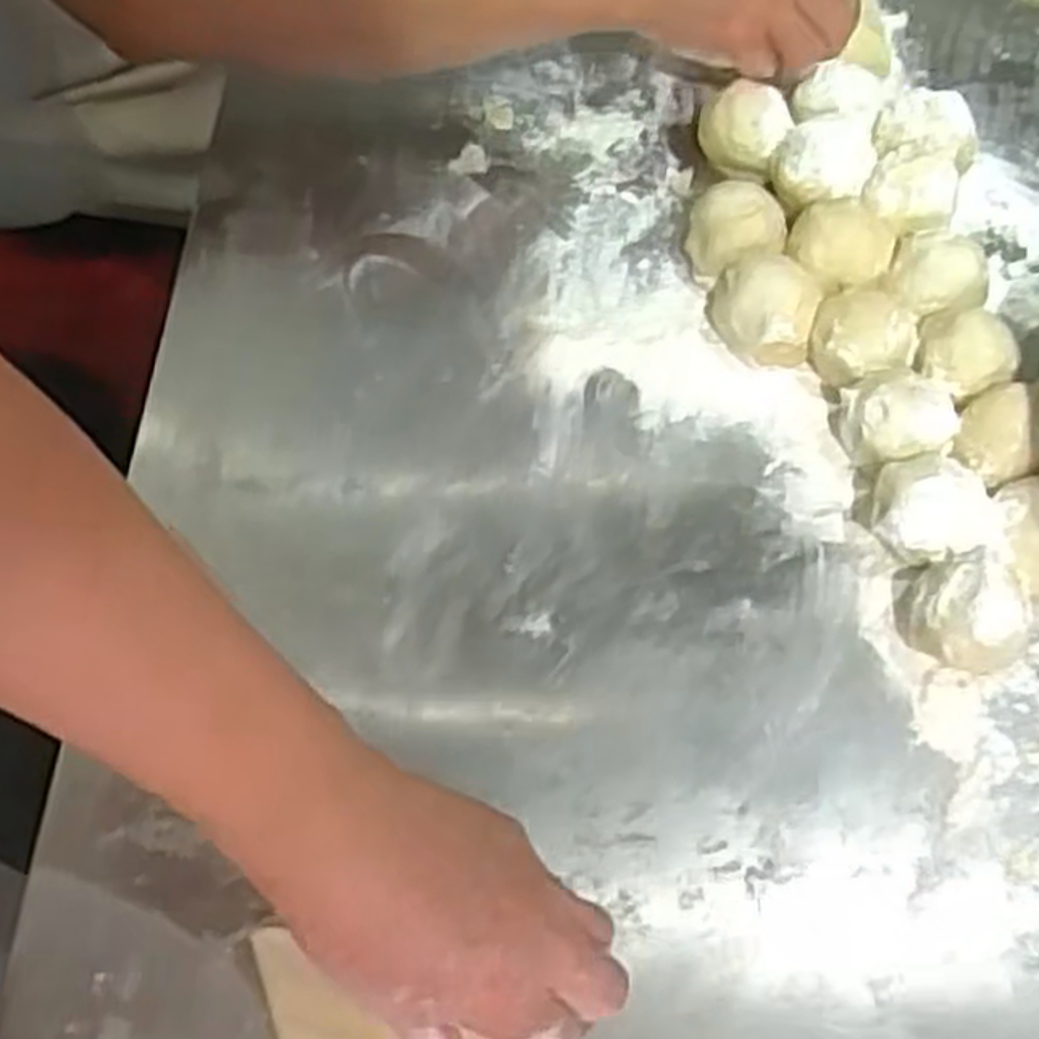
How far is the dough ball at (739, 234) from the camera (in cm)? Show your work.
Edge pixels: (683, 247), (779, 204)
True size ≈ 5.6 cm
Size in pixels = sqrt((779 - 683)^2 + (247 - 204)^2) = 105 px
Focal length ≈ 1160 px
Depth = focal length * true size / size in pixels = 1160 * 5.6 / 105 = 61.9 cm
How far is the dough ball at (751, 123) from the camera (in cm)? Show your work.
Edge pixels: (745, 78), (745, 177)
True size ≈ 5.6 cm
Size in pixels = 177 - 78 = 99 px
Depth = focal length * true size / size in pixels = 1160 * 5.6 / 99 = 65.6 cm
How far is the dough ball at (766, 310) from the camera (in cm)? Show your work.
Edge pixels: (707, 298), (823, 298)
True size ≈ 5.9 cm
Size in pixels = 823 - 707 = 116 px
Depth = focal length * true size / size in pixels = 1160 * 5.9 / 116 = 59.0 cm
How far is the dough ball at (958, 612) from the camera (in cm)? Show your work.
Edge pixels: (898, 612), (1033, 612)
True size ≈ 5.9 cm
Size in pixels = 1033 - 898 = 135 px
Depth = focal length * true size / size in pixels = 1160 * 5.9 / 135 = 50.7 cm
